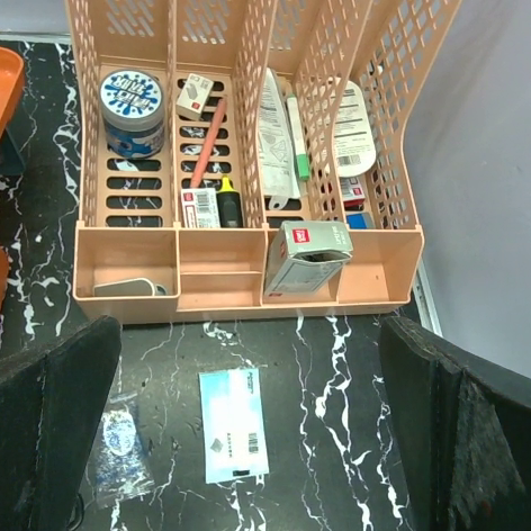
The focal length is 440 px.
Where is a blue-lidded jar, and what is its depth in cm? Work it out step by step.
Pixel: (133, 111)
Edge pixels: (129, 70), (136, 156)
Apparent size = sqrt((136 - 129)^2 + (156 - 70)^2) = 86 px
True size ≈ 8.6 cm
Depth = focal length * true size / apparent size = 440 * 8.6 / 86 = 44.0 cm
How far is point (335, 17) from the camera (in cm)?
43.9
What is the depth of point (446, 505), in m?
0.10
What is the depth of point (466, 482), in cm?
8.7
